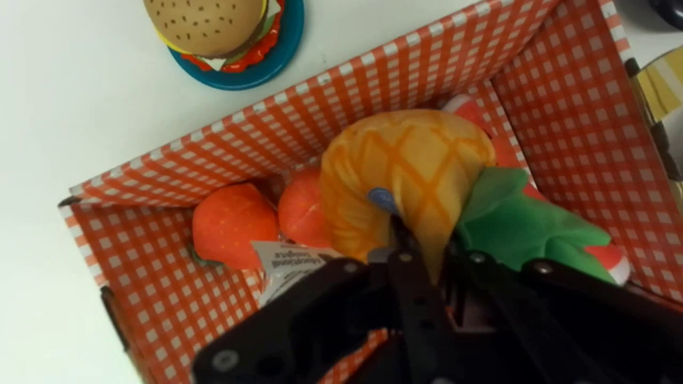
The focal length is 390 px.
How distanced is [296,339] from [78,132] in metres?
0.28

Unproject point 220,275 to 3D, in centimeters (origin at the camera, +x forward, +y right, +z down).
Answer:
(26.1, -8.2, 5.5)

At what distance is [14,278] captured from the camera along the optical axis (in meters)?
0.30

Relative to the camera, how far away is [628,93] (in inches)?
6.68

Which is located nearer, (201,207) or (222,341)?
(222,341)

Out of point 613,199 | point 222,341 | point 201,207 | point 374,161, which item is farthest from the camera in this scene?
point 201,207

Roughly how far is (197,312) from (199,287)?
0.01 metres

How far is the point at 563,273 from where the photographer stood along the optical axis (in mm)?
116

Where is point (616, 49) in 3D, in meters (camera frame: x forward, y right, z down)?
(0.167, 0.116, -0.061)

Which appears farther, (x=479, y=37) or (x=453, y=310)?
(x=479, y=37)

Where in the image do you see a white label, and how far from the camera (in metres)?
[293,258], 0.197 metres

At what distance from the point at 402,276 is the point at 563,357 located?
46mm

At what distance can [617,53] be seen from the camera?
0.548ft

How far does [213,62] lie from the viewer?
0.831ft

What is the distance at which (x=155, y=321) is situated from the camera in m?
0.20

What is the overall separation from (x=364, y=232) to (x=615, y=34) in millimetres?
135

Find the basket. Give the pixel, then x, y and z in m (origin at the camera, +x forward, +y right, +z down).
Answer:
[240,144], at (0.186, -0.049, -0.023)

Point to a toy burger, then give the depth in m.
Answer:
(208, 22), 0.215 m

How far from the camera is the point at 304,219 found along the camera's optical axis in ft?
0.72

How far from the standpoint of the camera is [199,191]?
0.23 metres
